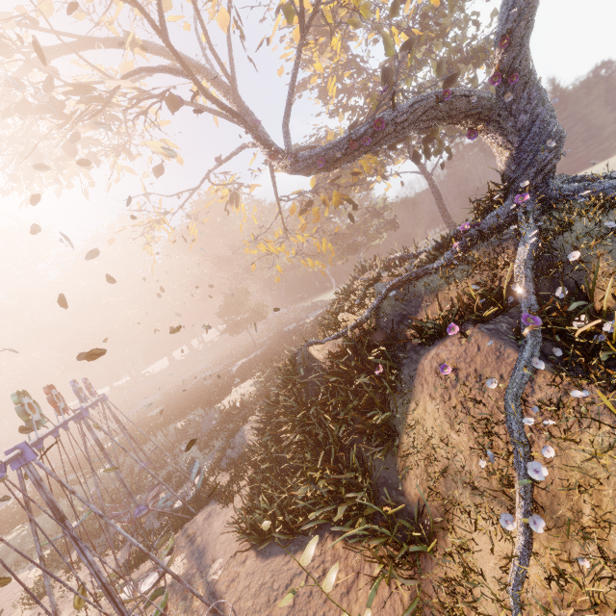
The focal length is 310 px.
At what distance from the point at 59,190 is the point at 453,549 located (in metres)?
29.8

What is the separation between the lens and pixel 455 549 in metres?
5.36

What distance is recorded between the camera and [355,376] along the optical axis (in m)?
9.51

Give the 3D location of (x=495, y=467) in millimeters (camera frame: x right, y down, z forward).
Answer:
(3588, 3053, 5902)

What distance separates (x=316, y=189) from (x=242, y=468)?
657 inches

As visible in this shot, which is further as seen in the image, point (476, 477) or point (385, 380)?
point (385, 380)

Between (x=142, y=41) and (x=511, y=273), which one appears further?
(x=142, y=41)

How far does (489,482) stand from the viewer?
5.82 m

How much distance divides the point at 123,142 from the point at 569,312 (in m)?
23.4

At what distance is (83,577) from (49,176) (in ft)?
77.6

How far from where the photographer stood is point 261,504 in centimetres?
990

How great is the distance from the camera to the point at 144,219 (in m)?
66.1

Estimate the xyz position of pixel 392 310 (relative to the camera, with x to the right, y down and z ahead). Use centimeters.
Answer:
(293, 8, 1072)

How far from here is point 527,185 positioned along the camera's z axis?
32.7 ft

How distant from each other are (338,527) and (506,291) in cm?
699

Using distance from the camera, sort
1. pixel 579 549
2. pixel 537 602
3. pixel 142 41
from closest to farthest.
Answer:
pixel 537 602 < pixel 579 549 < pixel 142 41

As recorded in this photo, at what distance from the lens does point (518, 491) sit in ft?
15.7

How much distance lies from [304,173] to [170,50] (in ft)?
18.4

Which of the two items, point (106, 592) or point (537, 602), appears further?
point (106, 592)

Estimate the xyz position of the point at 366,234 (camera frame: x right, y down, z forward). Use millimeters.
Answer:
(7893, -9981, 41750)

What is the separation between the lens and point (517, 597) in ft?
13.6

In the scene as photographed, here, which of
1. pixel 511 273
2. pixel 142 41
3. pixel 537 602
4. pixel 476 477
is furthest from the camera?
pixel 142 41

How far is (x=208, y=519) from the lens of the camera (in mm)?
12273
